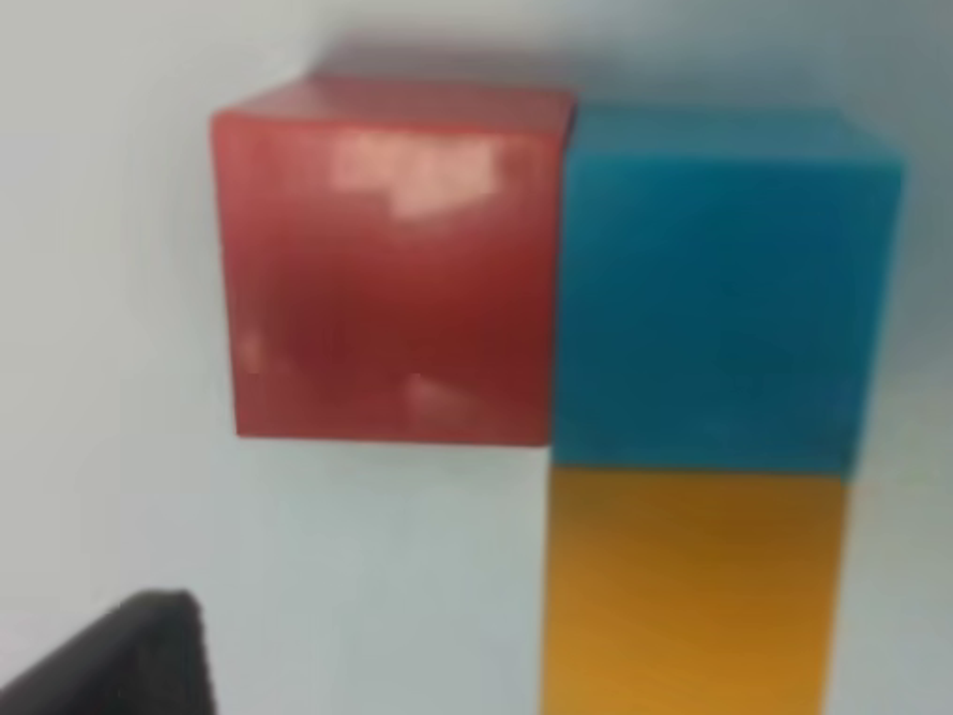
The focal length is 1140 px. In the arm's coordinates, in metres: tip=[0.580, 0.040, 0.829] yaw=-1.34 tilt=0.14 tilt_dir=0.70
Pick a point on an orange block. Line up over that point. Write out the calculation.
Orange block: at (695, 582)
Where the gripper would land: (629, 534)
Error right in the image ≈ 0.008 m
Error up in the image ≈ -0.006 m
Image right, in the arm's axes = (cos(yaw), sin(yaw)) = (cos(-1.34), sin(-1.34)) = (0.229, -0.973)
Image up, in the arm's axes = (-sin(yaw), cos(yaw)) = (0.973, 0.229)
Move = error right × image right + error up × image up = 0.008 × (0.229, -0.973) + (-0.006) × (0.973, 0.229) = (-0.004, -0.009) m
New position = tip + move = (0.580, 0.040) + (-0.004, -0.009) = (0.576, 0.031) m
Length of the move = √((-0.004)² + (-0.009)²) = 0.010 m
Lined up to begin with (within 0.02 m)? 0.010 < 0.02, so yes
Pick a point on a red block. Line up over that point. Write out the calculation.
Red block: at (389, 207)
Where the gripper would land: (629, 534)
Error right in the image ≈ -0.028 m
Error up in the image ≈ 0.042 m
Image right, in the arm's axes = (cos(yaw), sin(yaw)) = (cos(-1.34), sin(-1.34)) = (0.229, -0.973)
Image up, in the arm's axes = (-sin(yaw), cos(yaw)) = (0.973, 0.229)
Move = error right × image right + error up × image up = -0.028 × (0.229, -0.973) + 0.042 × (0.973, 0.229) = (0.034, 0.037) m
New position = tip + move = (0.580, 0.040) + (0.034, 0.037) = (0.614, 0.077) m
Length of the move = √(0.034² + 0.037²) = 0.050 m
Lined up to begin with (within 0.02 m)? 0.050 ≥ 0.02, so no
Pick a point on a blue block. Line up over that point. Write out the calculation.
Blue block: at (726, 235)
Where the gripper would land: (629, 534)
Error right in the image ≈ 0.010 m
Error up in the image ≈ 0.039 m
Image right, in the arm's axes = (cos(yaw), sin(yaw)) = (cos(-1.34), sin(-1.34)) = (0.229, -0.973)
Image up, in the arm's axes = (-sin(yaw), cos(yaw)) = (0.973, 0.229)
Move = error right × image right + error up × image up = 0.010 × (0.229, -0.973) + 0.039 × (0.973, 0.229) = (0.040, -0.001) m
New position = tip + move = (0.580, 0.040) + (0.040, -0.001) = (0.620, 0.039) m
Length of the move = √(0.040² + (-0.001)²) = 0.040 m
Lined up to begin with (within 0.02 m)? 0.040 ≥ 0.02, so no
